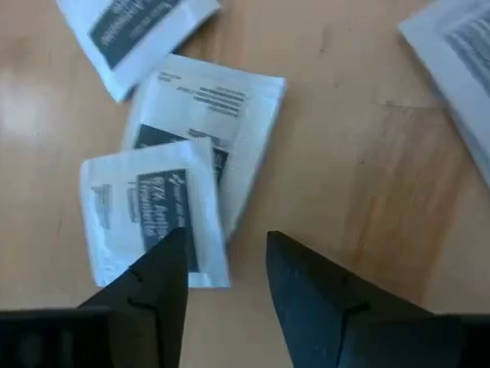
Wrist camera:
**Question:** Which direction in the image should the dark label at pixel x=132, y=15 move to be in line with the gripper? Say right or left.
**Answer:** right

**Question:** To be placed on the dark label, does the square white antiseptic towelette packet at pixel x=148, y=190 have to go down or up in the frame?
**Answer:** up

**Question:** State which side of the image the square white antiseptic towelette packet should be moved toward to align with the gripper.
**Answer:** right

